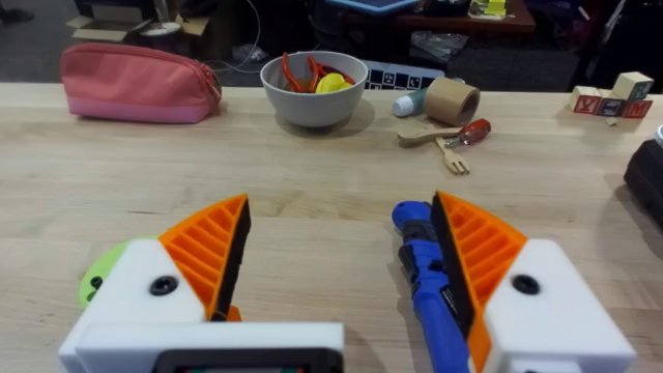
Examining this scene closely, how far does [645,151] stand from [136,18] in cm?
351.8

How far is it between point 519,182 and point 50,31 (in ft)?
13.696

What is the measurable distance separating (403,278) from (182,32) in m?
3.208

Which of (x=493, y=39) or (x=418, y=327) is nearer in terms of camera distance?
(x=418, y=327)

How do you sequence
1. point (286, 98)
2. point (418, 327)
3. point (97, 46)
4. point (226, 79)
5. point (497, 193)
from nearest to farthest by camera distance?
point (418, 327) < point (497, 193) < point (286, 98) < point (97, 46) < point (226, 79)

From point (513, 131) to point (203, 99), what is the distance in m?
0.451

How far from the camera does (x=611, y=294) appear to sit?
12.83 inches

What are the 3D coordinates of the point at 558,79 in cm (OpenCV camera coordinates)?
(157.5, -72.1, 267.6)

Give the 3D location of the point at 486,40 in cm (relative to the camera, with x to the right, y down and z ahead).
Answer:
(131.6, -122.9, 331.6)

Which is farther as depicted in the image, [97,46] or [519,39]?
[519,39]

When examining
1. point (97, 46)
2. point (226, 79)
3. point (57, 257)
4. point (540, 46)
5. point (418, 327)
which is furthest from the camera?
point (540, 46)

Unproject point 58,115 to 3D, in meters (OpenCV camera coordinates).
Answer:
(-0.434, -0.103, 0.591)

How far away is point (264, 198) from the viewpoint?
43.1 cm

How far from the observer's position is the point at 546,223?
394 mm

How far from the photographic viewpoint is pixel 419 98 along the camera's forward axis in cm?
57.0

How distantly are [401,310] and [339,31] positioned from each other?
4.216ft

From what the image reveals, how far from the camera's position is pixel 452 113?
52.3 centimetres

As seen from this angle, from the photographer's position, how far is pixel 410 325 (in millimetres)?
306

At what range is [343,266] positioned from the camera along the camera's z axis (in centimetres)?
35.3

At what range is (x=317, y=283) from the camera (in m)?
0.339

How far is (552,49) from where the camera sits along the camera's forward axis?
3150 millimetres

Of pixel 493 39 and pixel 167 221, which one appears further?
pixel 493 39

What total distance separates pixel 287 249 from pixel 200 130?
27.3 centimetres
